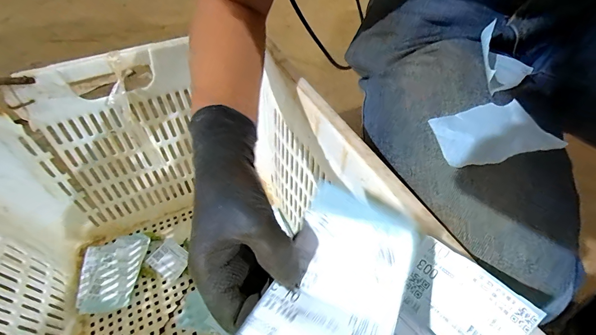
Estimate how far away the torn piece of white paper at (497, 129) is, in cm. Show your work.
Edges: (448, 164), (561, 139)
Actual size ≈ 8.8 cm
Apparent size = √((561 − 448)² + (164 − 139)²) = 116 px
Focal length ≈ 320 px
Distance from the camera = focal length × actual size ÷ apparent size = 320 × 8.8 ÷ 116 = 24.3 cm
